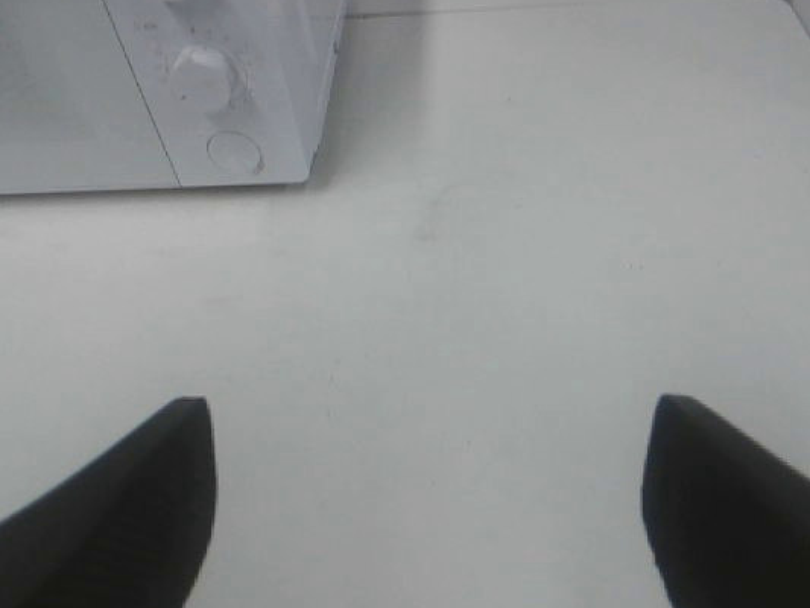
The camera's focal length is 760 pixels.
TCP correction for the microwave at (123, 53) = 17.5 centimetres to the left / 2.1 centimetres up
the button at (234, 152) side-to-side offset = 12.1 centimetres to the left
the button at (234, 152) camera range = 51.3 centimetres
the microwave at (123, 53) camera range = 46.2 centimetres
